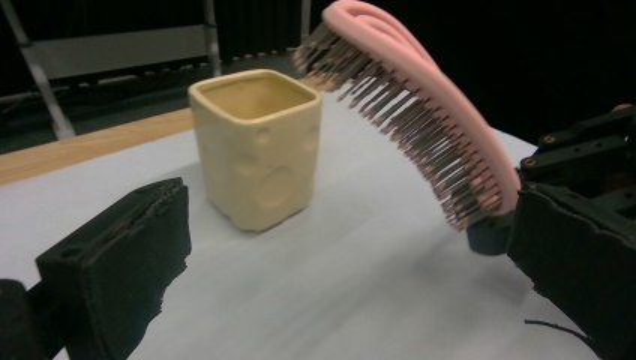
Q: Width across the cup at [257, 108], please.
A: about 9.9 centimetres
